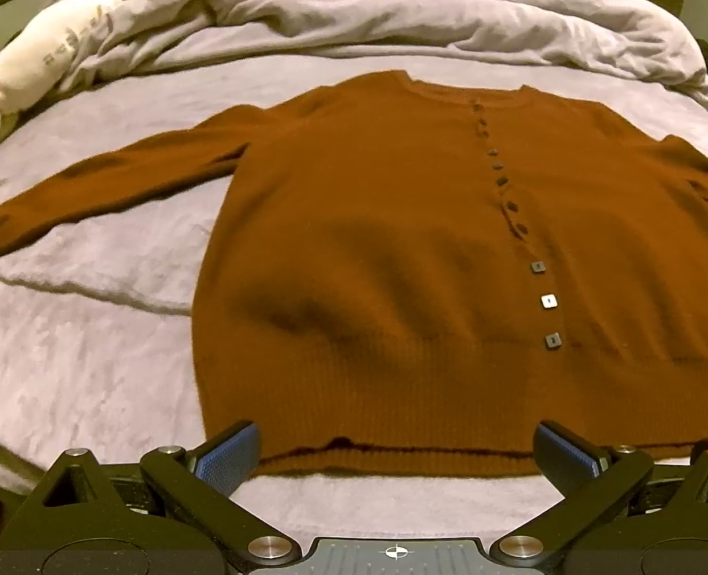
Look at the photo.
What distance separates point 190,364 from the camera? 26 cm
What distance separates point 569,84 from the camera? 59 cm
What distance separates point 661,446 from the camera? 21 cm
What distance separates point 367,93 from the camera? 50 cm
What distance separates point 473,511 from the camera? 20 cm
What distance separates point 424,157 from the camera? 39 cm
